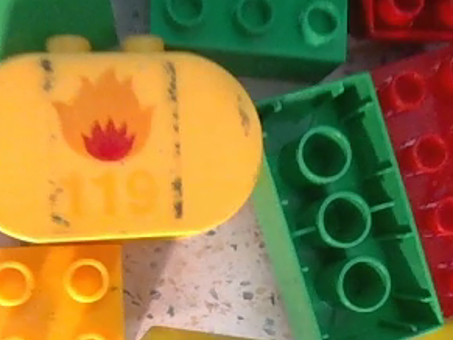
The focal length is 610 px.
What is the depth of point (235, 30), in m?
0.140
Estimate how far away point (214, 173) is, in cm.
12.7
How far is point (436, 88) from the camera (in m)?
0.147
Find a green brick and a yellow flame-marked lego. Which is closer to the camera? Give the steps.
Green brick: at (333, 214), depth: about 14.7 cm
Yellow flame-marked lego: at (81, 147), depth: about 12.2 cm
Depths: 12.2 < 14.7
Closer to the camera: yellow flame-marked lego
